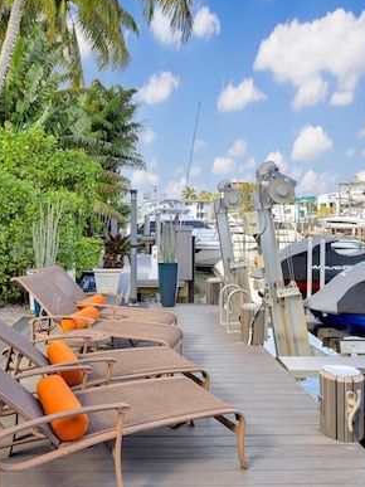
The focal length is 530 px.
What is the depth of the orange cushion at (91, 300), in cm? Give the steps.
Endpoints: (78, 307), (104, 296)
Physical span ≈ 31.6 cm
Span in pixels = √((104 - 78)² + (307 - 296)²) = 28 px
Depth = focal length × physical span / span in pixels = 530 × 31.6 / 28 = 598.1 cm
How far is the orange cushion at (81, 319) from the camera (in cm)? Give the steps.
Endpoints: (62, 330), (98, 309)
Physical span ≈ 38.9 cm
Span in pixels = √((98 - 62)² + (330 - 309)²) = 42 px
Depth = focal length × physical span / span in pixels = 530 × 38.9 / 42 = 490.9 cm
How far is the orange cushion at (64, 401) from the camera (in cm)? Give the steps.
Endpoints: (44, 376), (78, 439)
Physical span ≈ 36.1 cm
Span in pixels = √((78 - 44)² + (439 - 376)²) = 72 px
Depth = focal length × physical span / span in pixels = 530 × 36.1 / 72 = 265.7 cm
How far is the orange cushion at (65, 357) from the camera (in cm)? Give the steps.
Endpoints: (49, 342), (81, 381)
Physical span ≈ 32.3 cm
Span in pixels = √((81 - 49)² + (381 - 342)²) = 50 px
Depth = focal length × physical span / span in pixels = 530 × 32.3 / 50 = 342.4 cm
